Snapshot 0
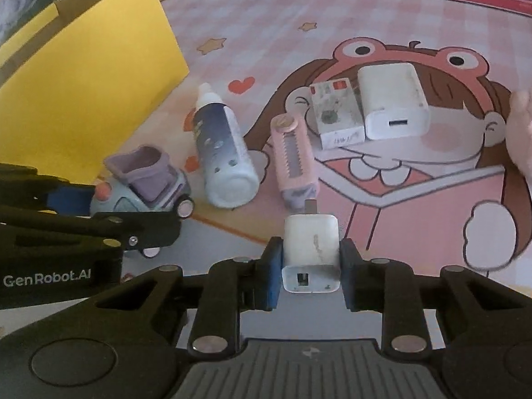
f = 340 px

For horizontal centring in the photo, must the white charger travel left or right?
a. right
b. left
b. left
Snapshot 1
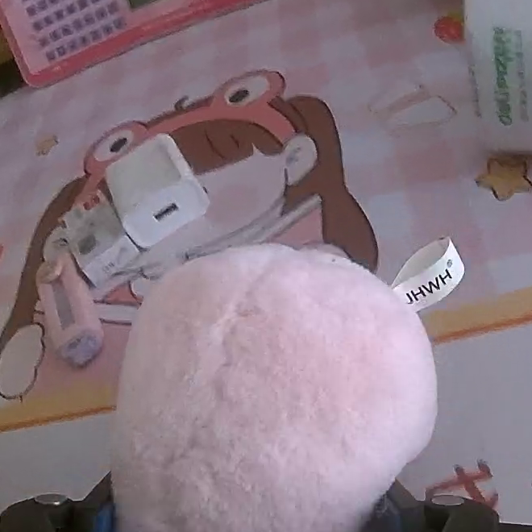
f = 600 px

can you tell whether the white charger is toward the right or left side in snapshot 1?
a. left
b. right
a. left
